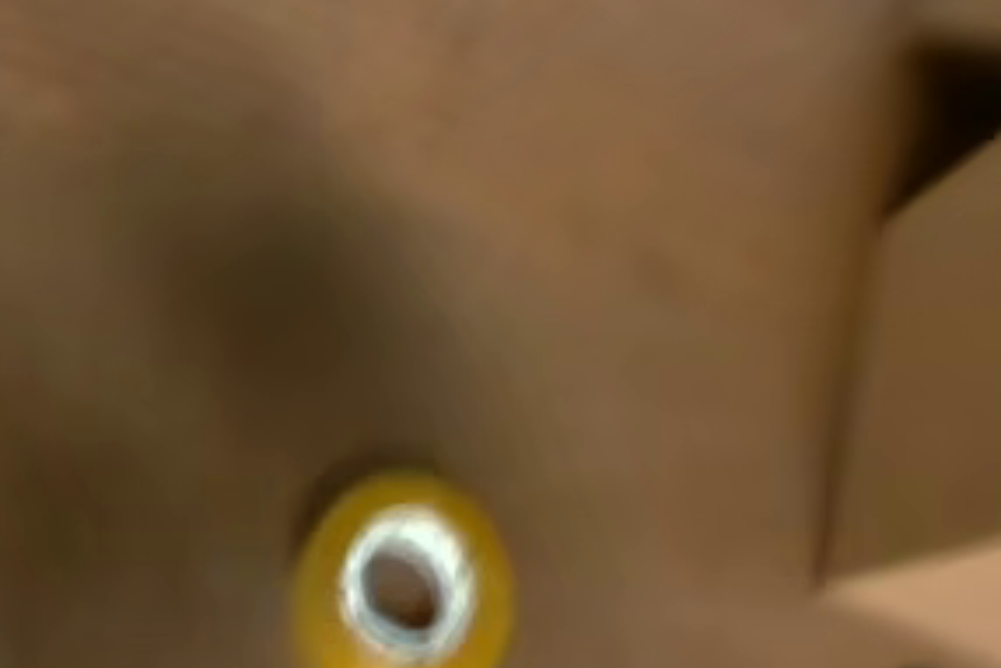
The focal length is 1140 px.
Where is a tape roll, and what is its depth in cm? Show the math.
Position in the image: (404, 589)
Edge pixels: (295, 592), (512, 592)
Apparent size = 512 - 295 = 217 px
Physical size ≈ 5.5 cm
Distance = focal length × physical size / apparent size = 1140 × 5.5 / 217 = 28.9 cm
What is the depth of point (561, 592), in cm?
31.0
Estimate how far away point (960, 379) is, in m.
0.300
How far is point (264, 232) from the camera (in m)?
0.336
